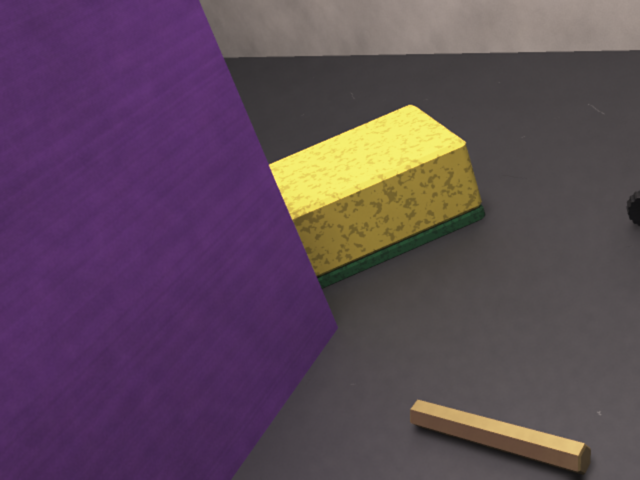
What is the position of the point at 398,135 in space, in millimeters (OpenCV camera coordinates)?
(37, -49, 337)

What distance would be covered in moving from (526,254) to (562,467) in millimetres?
112

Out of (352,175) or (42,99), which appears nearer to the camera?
(42,99)

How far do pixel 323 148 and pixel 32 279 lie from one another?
7.87 inches

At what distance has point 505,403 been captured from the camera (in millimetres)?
224

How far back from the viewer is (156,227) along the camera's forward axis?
213 millimetres

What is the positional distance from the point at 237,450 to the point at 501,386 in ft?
0.30

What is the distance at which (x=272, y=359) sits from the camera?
0.26 meters

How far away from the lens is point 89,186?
7.65 inches

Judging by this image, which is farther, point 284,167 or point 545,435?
point 284,167

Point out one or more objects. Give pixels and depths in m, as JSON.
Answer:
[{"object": "sponge", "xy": [378, 192], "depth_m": 0.307}]

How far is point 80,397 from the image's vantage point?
0.19 meters

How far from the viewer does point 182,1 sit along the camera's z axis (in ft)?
0.73

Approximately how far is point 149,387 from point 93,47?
0.10 metres

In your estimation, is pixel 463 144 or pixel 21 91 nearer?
pixel 21 91

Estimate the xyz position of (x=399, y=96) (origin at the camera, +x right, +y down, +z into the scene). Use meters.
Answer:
(0.057, -0.102, 0.508)

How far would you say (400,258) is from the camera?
0.32 metres

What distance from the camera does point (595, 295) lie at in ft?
0.83
